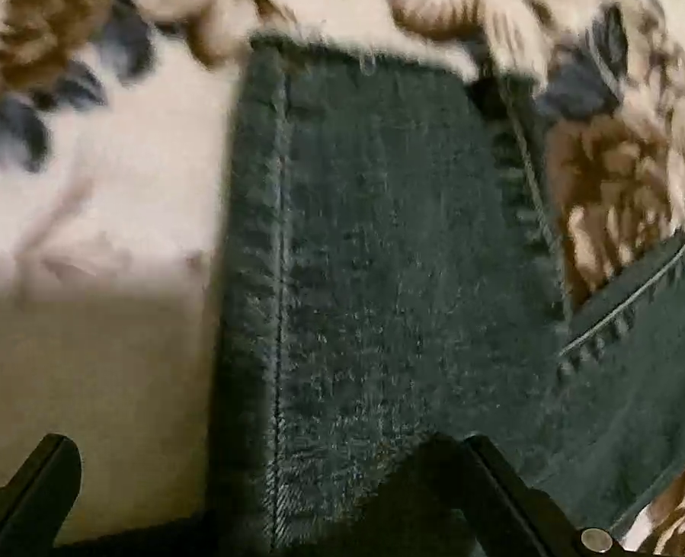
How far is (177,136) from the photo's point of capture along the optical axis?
0.15 m

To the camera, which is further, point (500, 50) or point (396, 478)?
point (500, 50)

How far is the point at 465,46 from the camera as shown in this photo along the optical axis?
0.19 m

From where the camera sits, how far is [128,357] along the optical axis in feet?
0.45

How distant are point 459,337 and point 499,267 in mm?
32

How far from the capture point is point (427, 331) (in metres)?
0.15

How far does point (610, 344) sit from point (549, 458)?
0.06 metres

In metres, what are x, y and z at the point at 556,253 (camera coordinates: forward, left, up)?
(0.176, -0.088, 0.011)

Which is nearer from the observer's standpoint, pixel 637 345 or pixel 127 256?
pixel 127 256

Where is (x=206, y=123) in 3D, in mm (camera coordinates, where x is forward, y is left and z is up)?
(151, 45, 55)

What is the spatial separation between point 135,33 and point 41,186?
0.220ft

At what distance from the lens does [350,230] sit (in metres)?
0.15

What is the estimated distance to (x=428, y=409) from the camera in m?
0.14

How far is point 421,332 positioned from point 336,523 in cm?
6.5

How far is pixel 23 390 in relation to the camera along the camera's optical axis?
124mm

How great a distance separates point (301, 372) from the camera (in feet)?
0.45

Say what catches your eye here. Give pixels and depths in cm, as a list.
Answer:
- pants (383, 277): 14.8 cm

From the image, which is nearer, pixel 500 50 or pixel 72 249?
pixel 72 249
